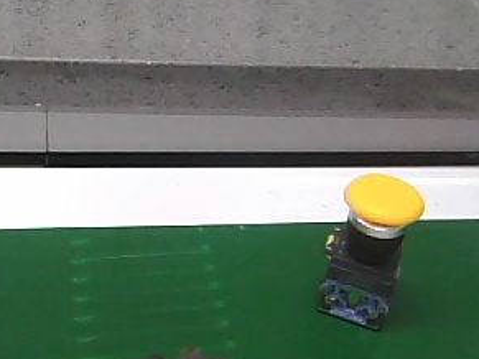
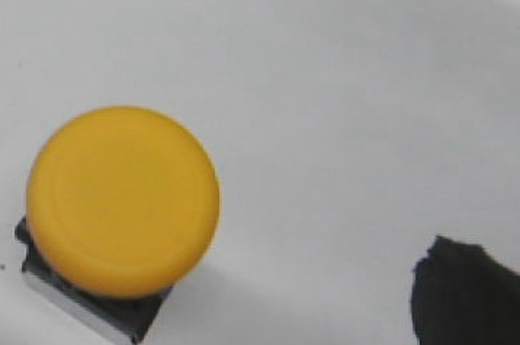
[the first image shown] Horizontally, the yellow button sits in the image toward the right.
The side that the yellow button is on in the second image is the left.
